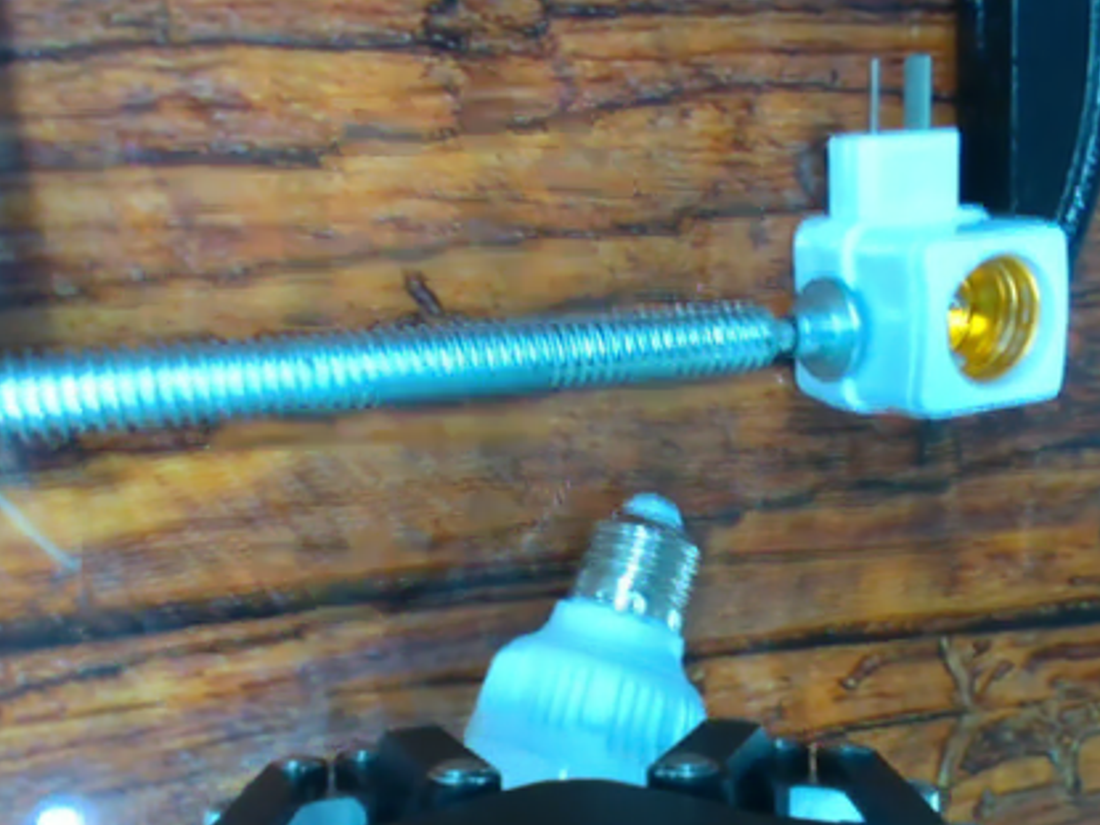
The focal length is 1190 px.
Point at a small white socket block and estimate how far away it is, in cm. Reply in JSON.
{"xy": [899, 242], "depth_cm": 25.4}
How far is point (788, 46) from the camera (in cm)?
27.4
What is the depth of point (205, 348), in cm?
21.7
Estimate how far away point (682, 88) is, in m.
0.265
